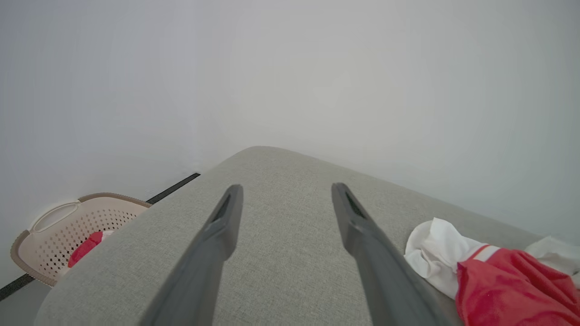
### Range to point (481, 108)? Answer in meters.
About 0.508 m

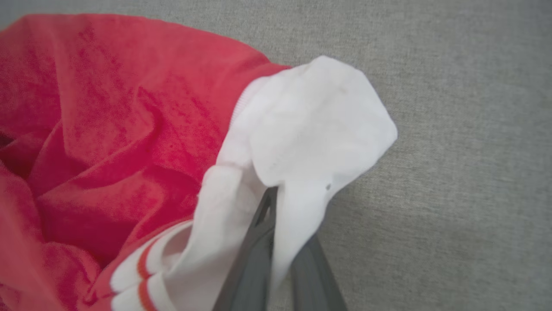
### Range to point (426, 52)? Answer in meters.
About 0.126 m

